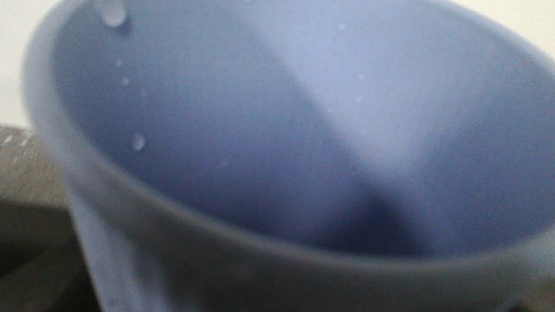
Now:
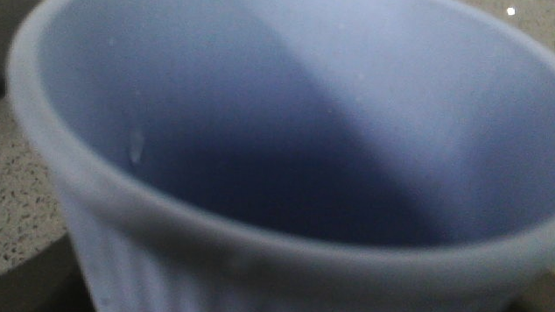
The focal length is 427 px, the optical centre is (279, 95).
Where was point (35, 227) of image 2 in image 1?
out of view
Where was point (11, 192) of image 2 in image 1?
out of view
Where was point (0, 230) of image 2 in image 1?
out of view
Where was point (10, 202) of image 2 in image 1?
out of view
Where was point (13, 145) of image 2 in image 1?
out of view
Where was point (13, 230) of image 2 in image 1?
out of view
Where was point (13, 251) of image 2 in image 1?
out of view
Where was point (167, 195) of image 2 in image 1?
on the gripper
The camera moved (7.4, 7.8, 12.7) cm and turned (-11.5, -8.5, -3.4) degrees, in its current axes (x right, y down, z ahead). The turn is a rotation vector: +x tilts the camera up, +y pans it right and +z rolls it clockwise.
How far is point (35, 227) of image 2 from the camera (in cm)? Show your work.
In image 1: out of view, so can't triangulate
Depth ≈ 16.8 cm
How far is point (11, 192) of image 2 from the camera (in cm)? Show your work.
In image 1: out of view, so can't triangulate
Depth ≈ 18.0 cm
